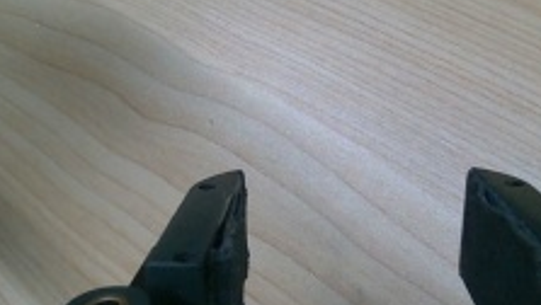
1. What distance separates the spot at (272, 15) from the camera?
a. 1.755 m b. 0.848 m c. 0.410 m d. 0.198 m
d. 0.198 m
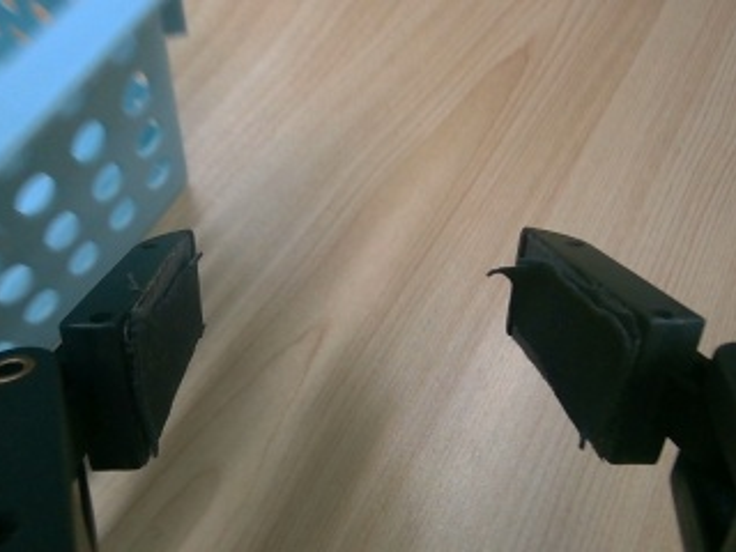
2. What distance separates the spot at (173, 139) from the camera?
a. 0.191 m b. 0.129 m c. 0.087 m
b. 0.129 m
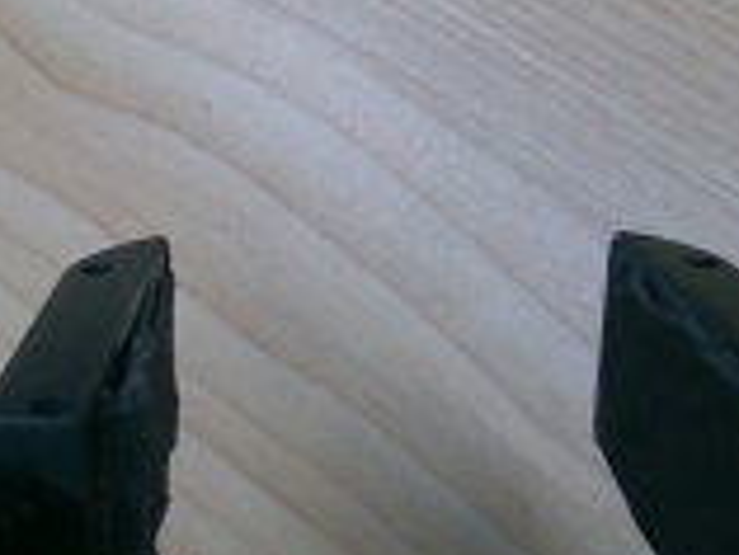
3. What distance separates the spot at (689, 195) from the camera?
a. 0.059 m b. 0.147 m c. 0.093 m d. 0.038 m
b. 0.147 m
